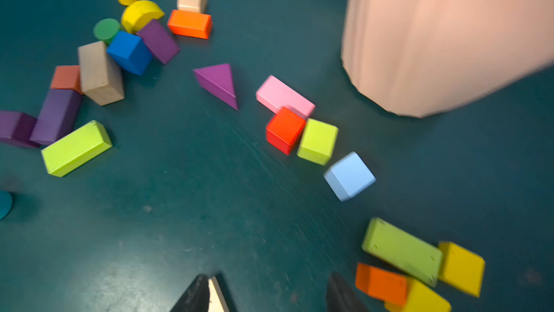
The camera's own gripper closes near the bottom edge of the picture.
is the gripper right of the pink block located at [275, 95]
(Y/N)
N

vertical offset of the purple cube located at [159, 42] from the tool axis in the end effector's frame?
up: 92 millimeters

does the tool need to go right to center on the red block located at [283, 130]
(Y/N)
Y

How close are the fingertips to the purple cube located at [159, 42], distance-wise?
289 millimeters

